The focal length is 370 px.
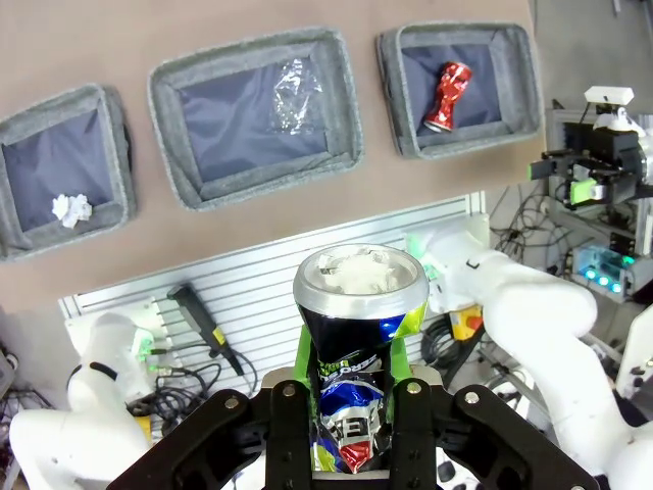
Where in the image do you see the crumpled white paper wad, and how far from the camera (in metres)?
(70, 209), 0.493 metres

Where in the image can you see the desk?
(255,31)

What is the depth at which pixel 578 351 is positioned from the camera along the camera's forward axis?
17.26 inches

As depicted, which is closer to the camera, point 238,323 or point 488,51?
point 488,51

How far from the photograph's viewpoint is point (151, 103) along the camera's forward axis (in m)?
0.429

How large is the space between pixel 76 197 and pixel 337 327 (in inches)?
23.14

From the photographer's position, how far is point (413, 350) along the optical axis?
96.5cm

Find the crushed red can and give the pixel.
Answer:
(446, 97)

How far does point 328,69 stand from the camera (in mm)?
541

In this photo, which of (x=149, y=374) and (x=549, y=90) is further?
(x=549, y=90)

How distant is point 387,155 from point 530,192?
152.2cm

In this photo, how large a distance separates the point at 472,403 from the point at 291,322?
769 mm

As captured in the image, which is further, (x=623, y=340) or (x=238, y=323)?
(x=623, y=340)

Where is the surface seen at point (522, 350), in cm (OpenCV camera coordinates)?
(29.8, 15.2, 50.4)

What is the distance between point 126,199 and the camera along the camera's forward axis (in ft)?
1.551

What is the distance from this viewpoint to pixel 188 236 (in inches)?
23.09

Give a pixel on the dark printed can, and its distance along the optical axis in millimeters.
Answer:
(357, 347), 122 millimeters

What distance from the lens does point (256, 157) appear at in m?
0.571

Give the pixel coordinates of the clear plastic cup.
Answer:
[291,92]

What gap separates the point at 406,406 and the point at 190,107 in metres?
0.550

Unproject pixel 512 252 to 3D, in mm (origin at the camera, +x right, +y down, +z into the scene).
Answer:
(1008, 6, 1875)

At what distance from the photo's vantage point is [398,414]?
9.6cm
